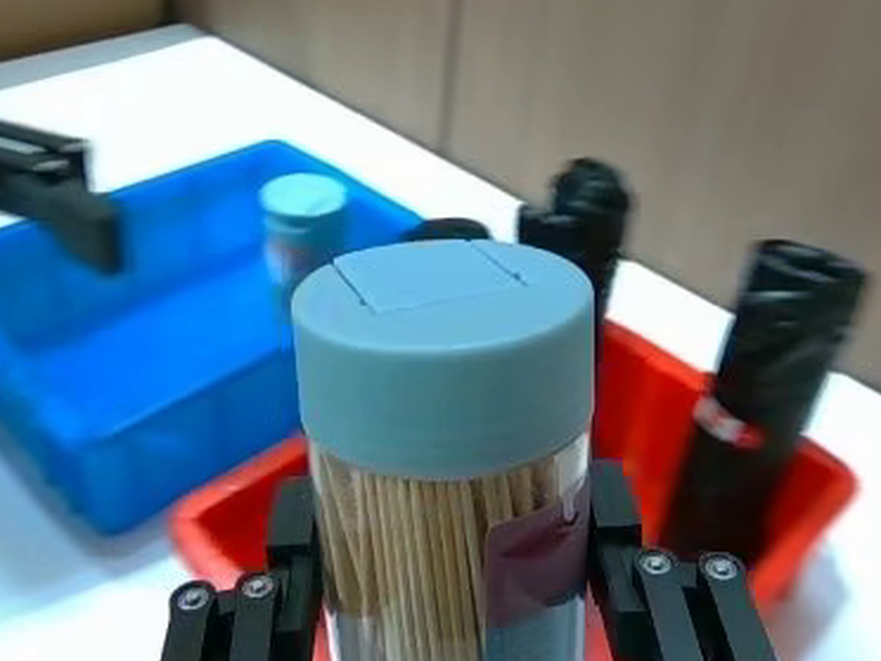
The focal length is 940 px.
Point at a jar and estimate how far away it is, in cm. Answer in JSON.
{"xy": [446, 370], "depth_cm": 12.1}
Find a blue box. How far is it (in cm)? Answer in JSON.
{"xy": [136, 382], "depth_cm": 51.3}
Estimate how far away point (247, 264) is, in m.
0.61
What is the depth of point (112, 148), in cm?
73.4
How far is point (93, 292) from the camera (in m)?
0.55
